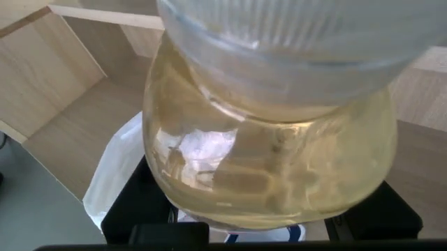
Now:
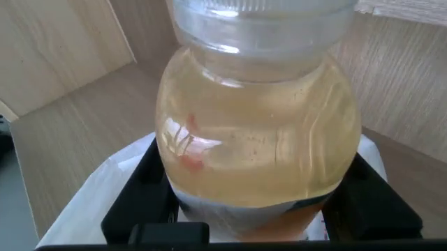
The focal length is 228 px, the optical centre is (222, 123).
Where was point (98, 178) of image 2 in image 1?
[113, 146]
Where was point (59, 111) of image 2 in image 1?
[58, 126]
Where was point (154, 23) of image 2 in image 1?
[114, 43]
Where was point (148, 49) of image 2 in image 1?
[114, 64]
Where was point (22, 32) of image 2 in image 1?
[16, 73]
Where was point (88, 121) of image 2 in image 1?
[84, 127]
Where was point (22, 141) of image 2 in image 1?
[39, 152]
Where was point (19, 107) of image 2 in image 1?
[26, 130]
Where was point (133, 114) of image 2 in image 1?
[117, 115]
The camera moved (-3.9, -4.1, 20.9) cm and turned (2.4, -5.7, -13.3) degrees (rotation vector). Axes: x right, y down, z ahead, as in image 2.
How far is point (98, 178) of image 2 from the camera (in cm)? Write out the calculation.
In image 1: (113, 146)
Lens distortion: small
Corrected for the turn = (113, 146) rotated by (-2.4, 5.7, 13.3) degrees = (136, 132)
Parallax in y = 132 - 178 = -46 px
Pixels from centre = 132 - 123 = 9 px
Depth = (focal length × move down - pixels from centre × move ahead) / parallax = (228 × (-4.1) - 9 × 20.9) / (-46) = (-934.8 - 188.1) / (-46) = -1122.9 / (-46) = 24.4 cm
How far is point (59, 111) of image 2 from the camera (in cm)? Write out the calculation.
In image 1: (58, 126)
Lens distortion: small
Corrected for the turn = (58, 126) rotated by (-2.4, 5.7, 13.3) degrees = (93, 102)
Parallax in x = 93 - 59 = 34 px
Pixels from centre = 93 - 222 = -129 px
Depth = (focal length × move right - pixels from centre × move ahead) / parallax = (228 × (-3.9) - (-129) × 20.9) / 34 = (-889.2 - (-2696.1)) / 34 = 1806.9 / 34 = 53.1 cm
